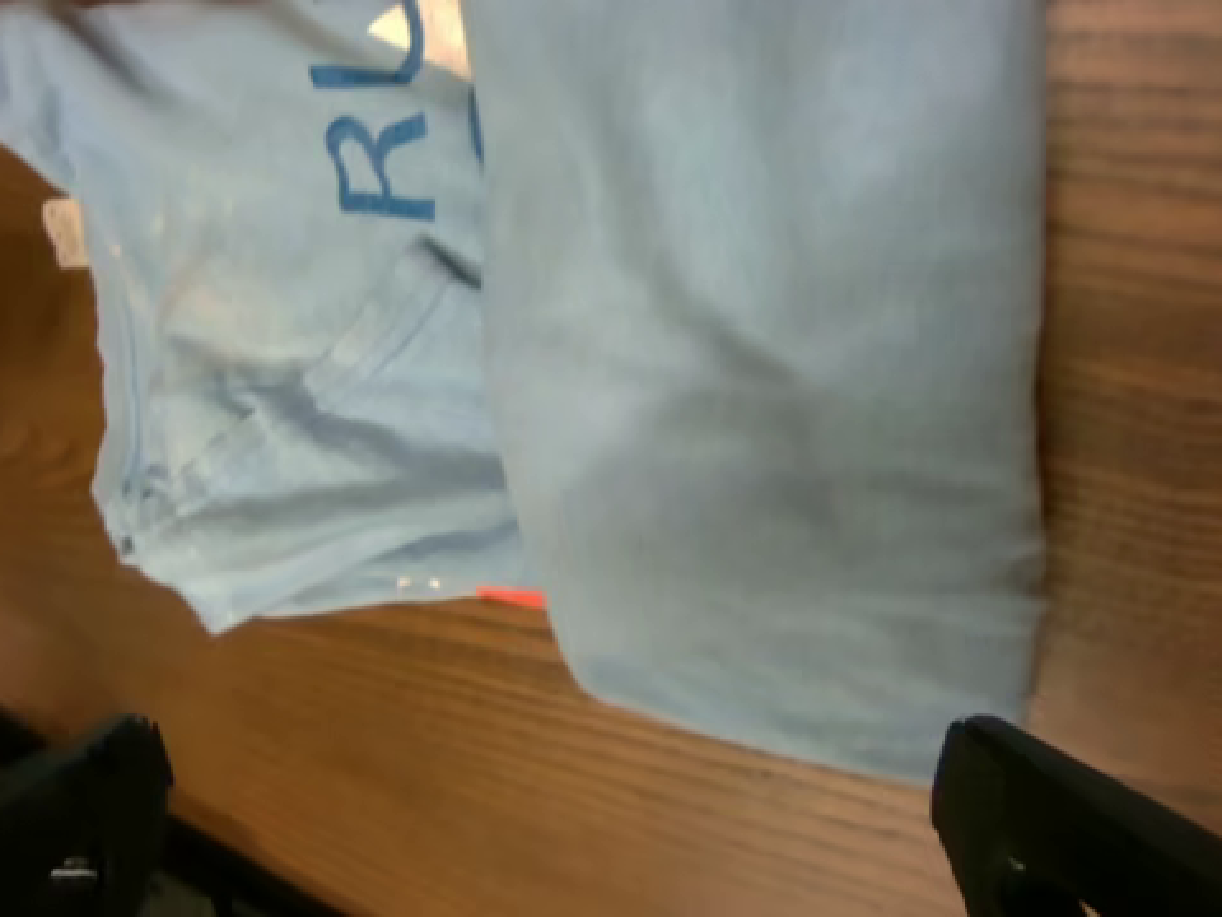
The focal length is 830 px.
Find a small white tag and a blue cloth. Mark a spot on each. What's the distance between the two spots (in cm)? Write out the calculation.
Small white tag: at (62, 212), depth ≈ 32.7 cm
Blue cloth: at (765, 161), depth ≈ 18.0 cm
Offset across the image ≈ 24.4 cm
Depth offset = 32.7 − 18.0 = 14.7 cm
Straight-line distance = √(offset across the image² + depth offset²) = √(24.4² + 14.7²) = 28.5 cm
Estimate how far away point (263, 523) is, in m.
0.290
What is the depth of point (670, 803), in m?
0.270
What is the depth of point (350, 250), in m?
0.240
